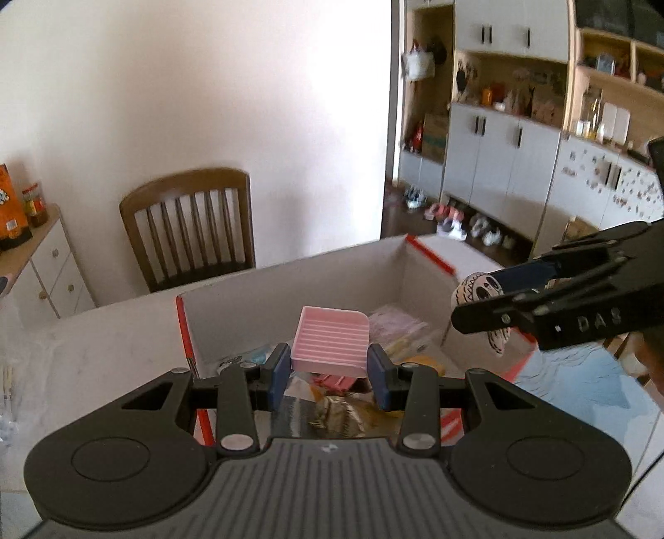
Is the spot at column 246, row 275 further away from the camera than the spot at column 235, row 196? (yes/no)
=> No
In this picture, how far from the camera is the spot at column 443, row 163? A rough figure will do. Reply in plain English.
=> From the viewpoint of this photo, the spot at column 443, row 163 is 2398mm away.
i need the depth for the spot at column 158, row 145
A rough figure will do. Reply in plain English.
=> Relative to the camera, the spot at column 158, row 145 sits at a depth of 828mm.
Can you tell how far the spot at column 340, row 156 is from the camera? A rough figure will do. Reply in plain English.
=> The camera sees the spot at column 340, row 156 at a depth of 1142mm.
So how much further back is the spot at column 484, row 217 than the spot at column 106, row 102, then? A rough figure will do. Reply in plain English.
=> Taking the spot at column 106, row 102 as the reference, the spot at column 484, row 217 is farther away by 1551mm.
